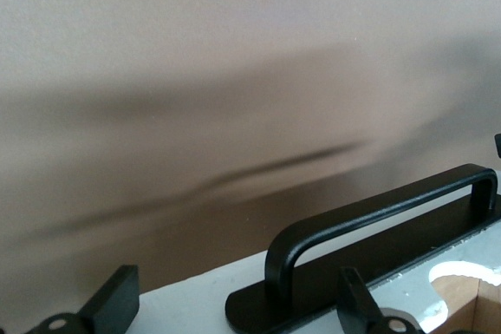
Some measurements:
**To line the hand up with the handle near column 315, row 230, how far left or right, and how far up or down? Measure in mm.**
Move 35 mm right and 27 mm up to align with the handle near column 315, row 230.

